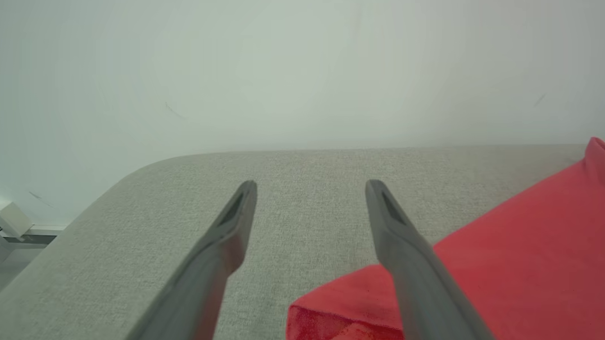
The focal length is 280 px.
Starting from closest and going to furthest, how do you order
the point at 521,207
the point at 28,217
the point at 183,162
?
the point at 521,207 → the point at 183,162 → the point at 28,217

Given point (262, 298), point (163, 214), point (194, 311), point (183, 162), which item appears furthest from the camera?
point (183, 162)

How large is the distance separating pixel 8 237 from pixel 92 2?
61.0 centimetres

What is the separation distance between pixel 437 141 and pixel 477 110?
0.241ft

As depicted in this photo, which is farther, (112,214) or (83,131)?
(83,131)

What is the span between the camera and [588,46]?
0.347m

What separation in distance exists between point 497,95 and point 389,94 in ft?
0.526

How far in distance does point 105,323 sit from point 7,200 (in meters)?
0.733

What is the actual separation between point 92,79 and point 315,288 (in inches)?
20.30

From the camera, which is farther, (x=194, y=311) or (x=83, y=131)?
(x=83, y=131)

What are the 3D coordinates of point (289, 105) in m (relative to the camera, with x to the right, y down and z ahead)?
(-0.021, -0.106, 0.450)

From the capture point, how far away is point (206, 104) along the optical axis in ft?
1.522

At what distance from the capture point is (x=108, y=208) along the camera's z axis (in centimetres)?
29.4

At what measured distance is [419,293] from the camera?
62 millimetres

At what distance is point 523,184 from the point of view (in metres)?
0.239

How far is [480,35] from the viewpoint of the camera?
36.4cm

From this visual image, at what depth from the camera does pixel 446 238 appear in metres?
0.194

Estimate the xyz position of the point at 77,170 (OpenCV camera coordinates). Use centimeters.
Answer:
(-46.8, 0.0, 55.8)

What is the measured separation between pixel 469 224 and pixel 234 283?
180 millimetres

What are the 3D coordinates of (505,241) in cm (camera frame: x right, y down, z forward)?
(14.7, 5.2, 18.8)

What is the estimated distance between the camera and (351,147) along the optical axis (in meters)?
0.477

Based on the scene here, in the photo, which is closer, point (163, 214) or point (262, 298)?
point (262, 298)

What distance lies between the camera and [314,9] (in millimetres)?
378
